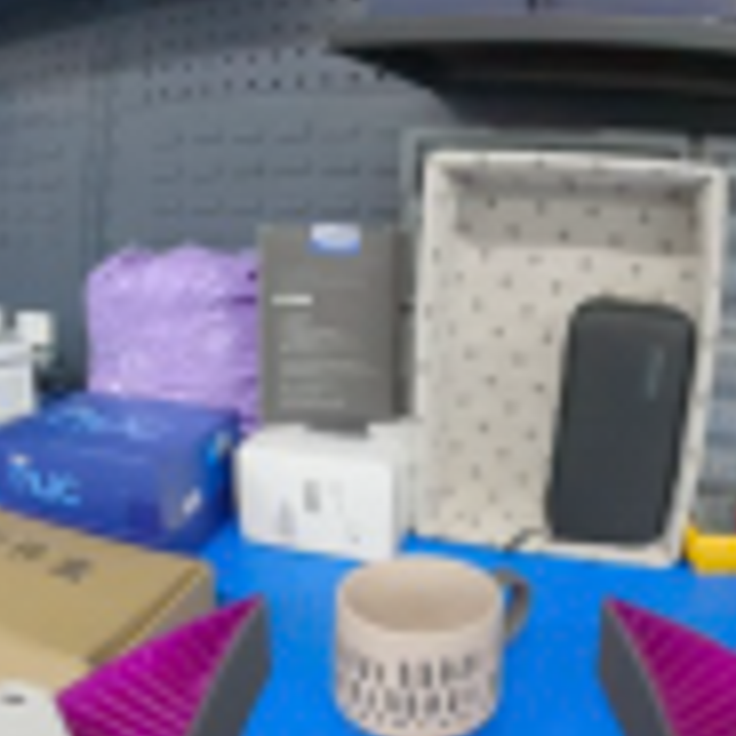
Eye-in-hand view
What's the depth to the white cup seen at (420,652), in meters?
0.342 m

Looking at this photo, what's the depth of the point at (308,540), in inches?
24.0 in

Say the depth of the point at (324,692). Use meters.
0.417 m

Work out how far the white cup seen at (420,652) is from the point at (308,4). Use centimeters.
81.0 cm

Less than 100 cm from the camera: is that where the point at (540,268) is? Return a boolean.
true

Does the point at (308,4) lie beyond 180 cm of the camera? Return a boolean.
false

